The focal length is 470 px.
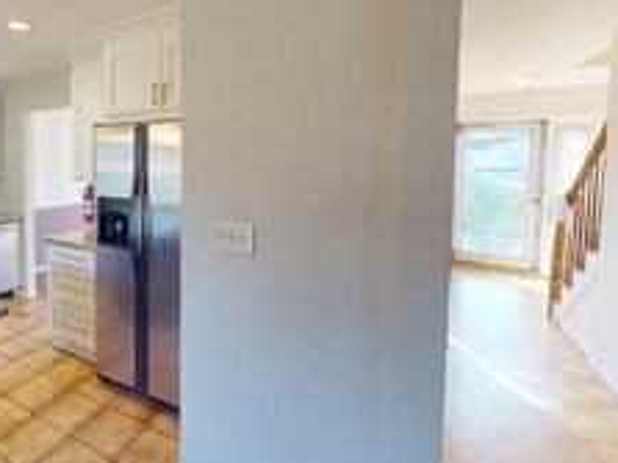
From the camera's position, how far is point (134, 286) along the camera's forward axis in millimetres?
2498

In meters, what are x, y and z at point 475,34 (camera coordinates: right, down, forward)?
(0.87, -1.27, 3.39)

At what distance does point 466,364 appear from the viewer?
3897 mm

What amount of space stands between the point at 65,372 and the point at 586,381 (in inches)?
130

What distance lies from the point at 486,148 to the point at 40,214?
217 inches

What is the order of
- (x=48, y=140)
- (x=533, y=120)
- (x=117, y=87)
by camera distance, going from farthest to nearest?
(x=533, y=120) > (x=48, y=140) > (x=117, y=87)

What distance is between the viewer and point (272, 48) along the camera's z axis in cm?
152

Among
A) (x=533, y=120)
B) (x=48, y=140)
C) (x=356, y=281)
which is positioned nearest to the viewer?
(x=356, y=281)

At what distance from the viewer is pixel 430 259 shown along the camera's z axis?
1.43 meters

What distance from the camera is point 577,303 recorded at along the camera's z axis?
478cm

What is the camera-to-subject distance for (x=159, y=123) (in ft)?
7.42

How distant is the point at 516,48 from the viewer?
12.8 feet

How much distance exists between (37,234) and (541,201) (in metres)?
5.79

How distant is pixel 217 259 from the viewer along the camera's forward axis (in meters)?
1.72

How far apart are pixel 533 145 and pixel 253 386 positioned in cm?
579

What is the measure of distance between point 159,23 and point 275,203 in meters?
1.37

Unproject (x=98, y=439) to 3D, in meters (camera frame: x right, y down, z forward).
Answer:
(-1.09, 1.03, 2.22)

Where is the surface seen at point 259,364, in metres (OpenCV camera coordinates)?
(-0.24, 0.45, 1.72)

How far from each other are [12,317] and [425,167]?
11.5 feet

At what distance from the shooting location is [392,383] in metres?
1.48

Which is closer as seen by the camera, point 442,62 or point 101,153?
point 442,62

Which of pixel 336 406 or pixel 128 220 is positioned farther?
pixel 128 220
